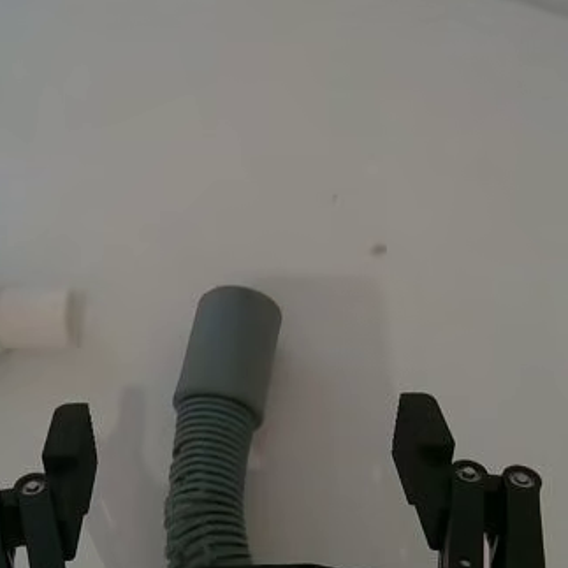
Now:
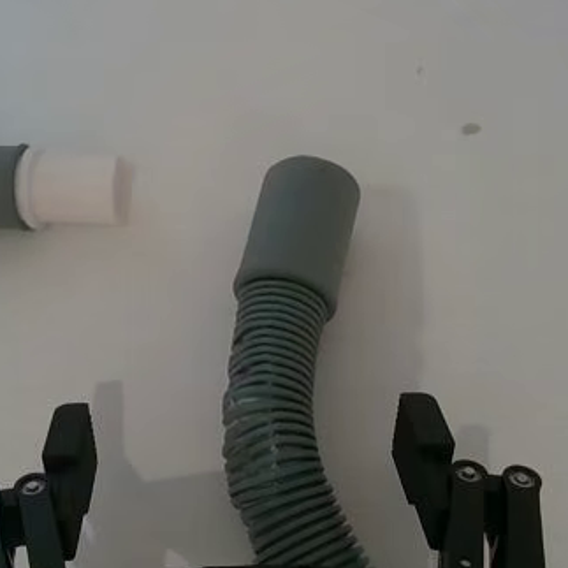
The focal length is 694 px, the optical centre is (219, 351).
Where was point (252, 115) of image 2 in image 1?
[190, 244]
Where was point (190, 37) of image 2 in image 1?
[135, 177]
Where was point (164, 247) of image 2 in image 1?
[114, 365]
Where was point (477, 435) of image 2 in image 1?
[394, 525]
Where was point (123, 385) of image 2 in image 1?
hidden
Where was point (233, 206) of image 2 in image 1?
[174, 327]
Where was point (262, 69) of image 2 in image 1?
[198, 204]
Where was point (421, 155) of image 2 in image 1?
[337, 277]
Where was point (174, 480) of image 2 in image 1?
out of view
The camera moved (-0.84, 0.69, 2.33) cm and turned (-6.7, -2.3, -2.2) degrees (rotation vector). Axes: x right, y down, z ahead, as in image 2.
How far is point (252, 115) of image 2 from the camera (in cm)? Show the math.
Match in image 1: (190, 244)
Lens distortion: small
With the camera's turn undone = (190, 244) rotated by (6.7, 2.3, 2.2) degrees = (223, 159)
Parallax in y = 159 − 115 = 44 px
Pixels from centre = 159 − 351 = -192 px
Depth = (focal length × move down − pixels from centre × move ahead) / parallax = (694 × 0.69 − (-192) × 2.33) / 44 = (478.86 − (-447.36)) / 44 = 926.22 / 44 = 21.1 cm
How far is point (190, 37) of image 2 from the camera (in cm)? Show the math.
Match in image 1: (135, 177)
Lens distortion: small
With the camera's turn undone = (135, 177) rotated by (6.7, 2.3, 2.2) degrees = (169, 86)
Parallax in y = 86 − 37 = 49 px
Pixels from centre = 86 − 351 = -265 px
Depth = (focal length × move down − pixels from centre × move ahead) / parallax = (694 × 0.69 − (-265) × 2.33) / 49 = (478.86 − (-617.45)) / 49 = 1096.31 / 49 = 22.4 cm
